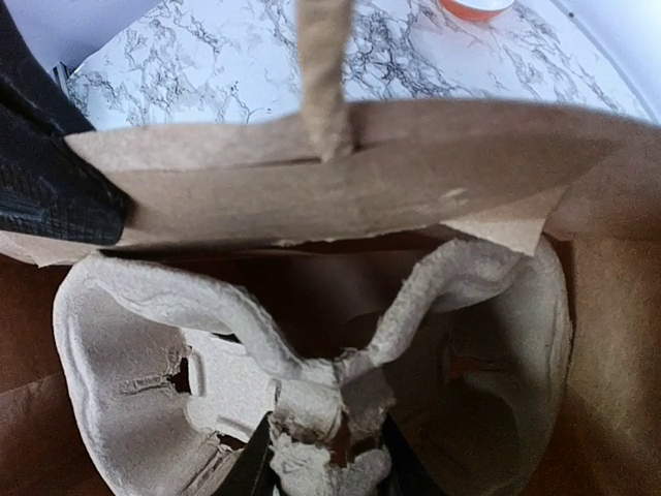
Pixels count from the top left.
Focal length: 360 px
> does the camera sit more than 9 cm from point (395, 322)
Nope
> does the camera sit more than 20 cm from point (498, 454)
Nope
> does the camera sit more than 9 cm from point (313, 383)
Nope
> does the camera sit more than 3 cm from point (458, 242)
Yep
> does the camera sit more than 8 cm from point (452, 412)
Yep
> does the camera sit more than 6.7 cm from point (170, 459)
Yep
